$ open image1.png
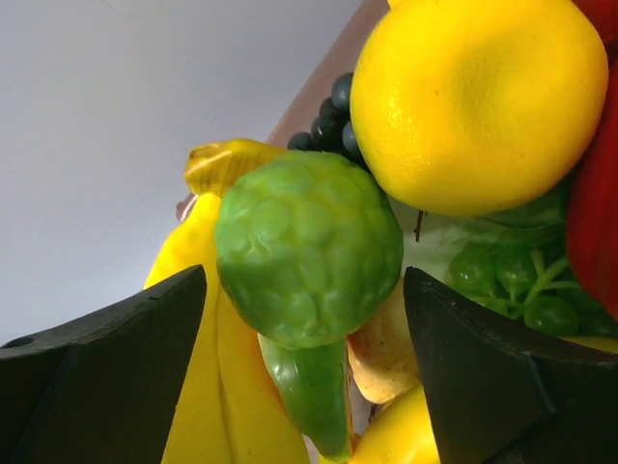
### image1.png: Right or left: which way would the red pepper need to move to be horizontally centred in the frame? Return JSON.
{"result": "left"}

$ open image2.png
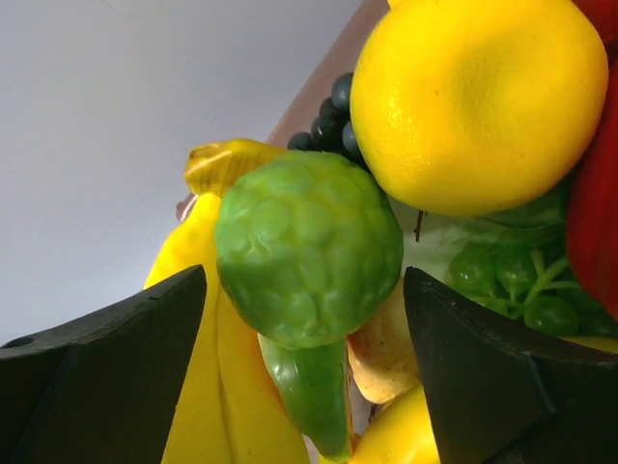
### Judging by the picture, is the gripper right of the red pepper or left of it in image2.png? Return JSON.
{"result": "left"}

